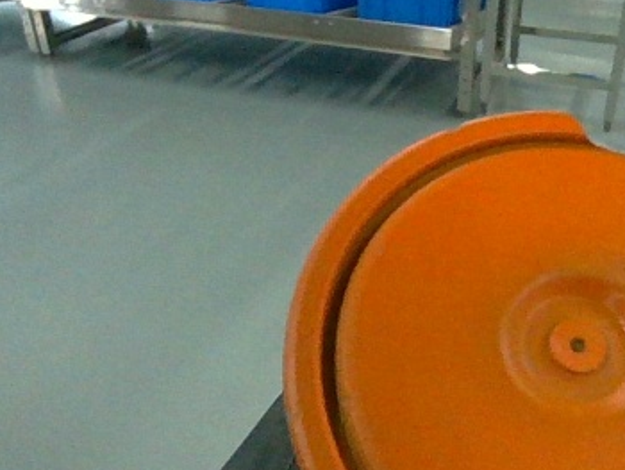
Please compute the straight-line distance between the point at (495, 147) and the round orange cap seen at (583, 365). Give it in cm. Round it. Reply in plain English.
2 centimeters

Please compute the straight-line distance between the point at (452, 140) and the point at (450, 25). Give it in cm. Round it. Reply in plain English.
241 centimeters

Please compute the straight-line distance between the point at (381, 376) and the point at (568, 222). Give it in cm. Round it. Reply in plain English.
2 centimeters

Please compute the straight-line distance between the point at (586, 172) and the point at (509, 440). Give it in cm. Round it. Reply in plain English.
3 centimeters

